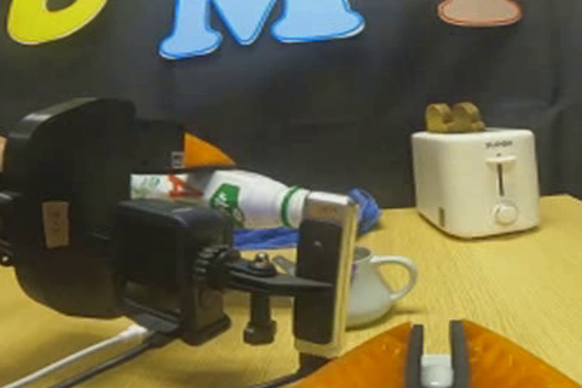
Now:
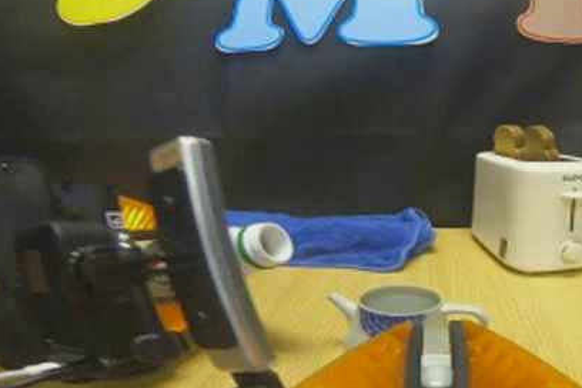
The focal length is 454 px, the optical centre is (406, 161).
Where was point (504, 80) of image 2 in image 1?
[433, 65]
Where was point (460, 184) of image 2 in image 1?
[401, 167]
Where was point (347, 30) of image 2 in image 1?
[280, 29]
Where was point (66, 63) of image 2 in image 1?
[20, 80]
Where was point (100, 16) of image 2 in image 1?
[49, 33]
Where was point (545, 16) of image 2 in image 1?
[465, 2]
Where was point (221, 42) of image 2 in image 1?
[164, 49]
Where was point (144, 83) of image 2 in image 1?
[95, 95]
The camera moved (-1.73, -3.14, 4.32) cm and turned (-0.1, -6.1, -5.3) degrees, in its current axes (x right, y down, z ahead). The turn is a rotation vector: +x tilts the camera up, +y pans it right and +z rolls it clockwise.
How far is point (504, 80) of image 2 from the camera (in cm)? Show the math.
Same point in image 1: (433, 65)
Lens distortion: too large to triangulate
Depth by eye ≈ 71.5 cm
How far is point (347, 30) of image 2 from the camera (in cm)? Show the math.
Same point in image 1: (280, 29)
Lens distortion: too large to triangulate
Depth by eye ≈ 69.7 cm
